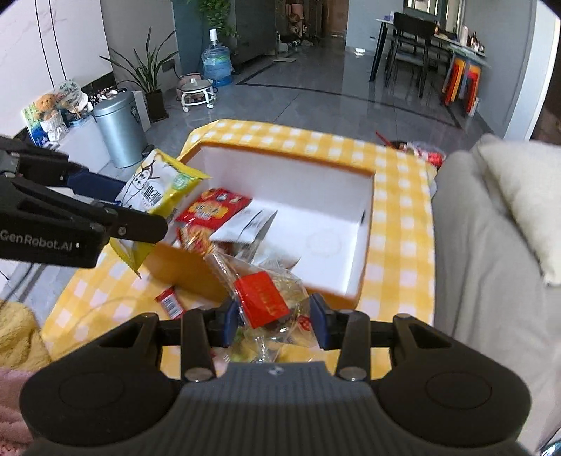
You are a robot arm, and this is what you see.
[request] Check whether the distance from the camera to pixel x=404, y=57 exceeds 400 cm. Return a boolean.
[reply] false
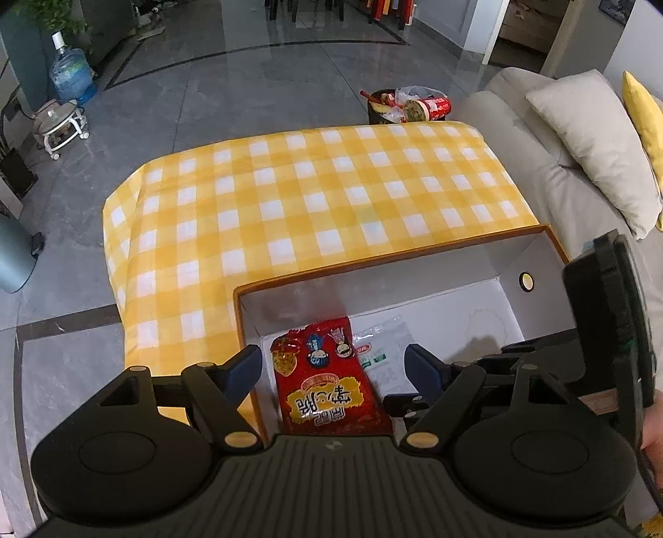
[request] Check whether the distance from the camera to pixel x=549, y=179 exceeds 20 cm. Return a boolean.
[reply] true
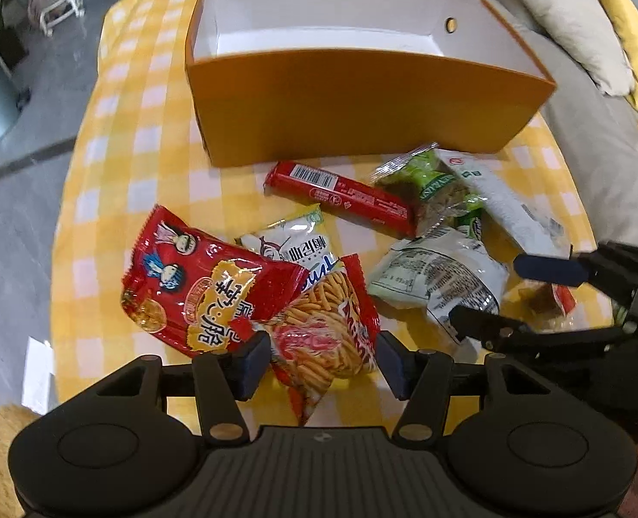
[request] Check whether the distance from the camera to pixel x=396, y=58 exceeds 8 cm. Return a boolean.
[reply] true
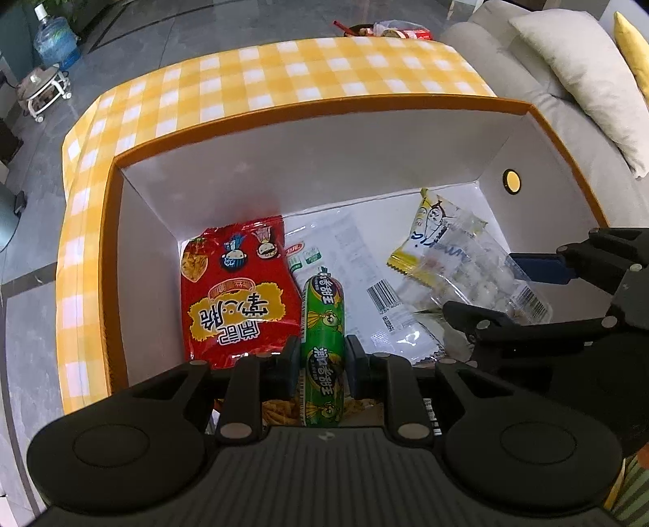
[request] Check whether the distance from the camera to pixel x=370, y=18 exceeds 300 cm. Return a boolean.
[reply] false
